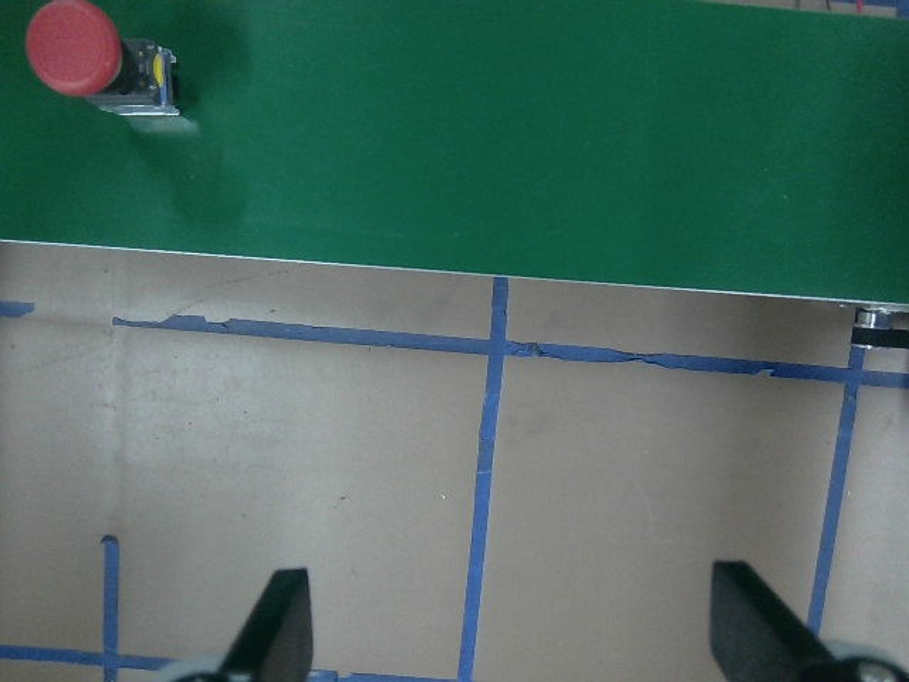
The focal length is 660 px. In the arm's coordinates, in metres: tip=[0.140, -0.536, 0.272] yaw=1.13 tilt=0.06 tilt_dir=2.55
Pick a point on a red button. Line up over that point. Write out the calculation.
Red button: at (74, 49)
Spot straight below the gripper: (473, 408)
Error right in the picture ~ -0.177 m
Error up in the picture ~ 0.184 m
Picture right, in the arm's axes = (cos(yaw), sin(yaw)) = (cos(1.13), sin(1.13)) = (0.427, 0.904)
Picture up, in the arm's axes = (-sin(yaw), cos(yaw)) = (-0.904, 0.427)
Move = error right * picture right + error up * picture up = -0.177 * (0.427, 0.904) + 0.184 * (-0.904, 0.427) = (-0.242, -0.081) m
Target = tip + move = (0.140, -0.536) + (-0.242, -0.081) = (-0.102, -0.617) m
Length of the move = sqrt((-0.242)**2 + (-0.081)**2) = 0.255 m
Lined up before moving (within 0.02 m)? 0.255 >= 0.02, so no
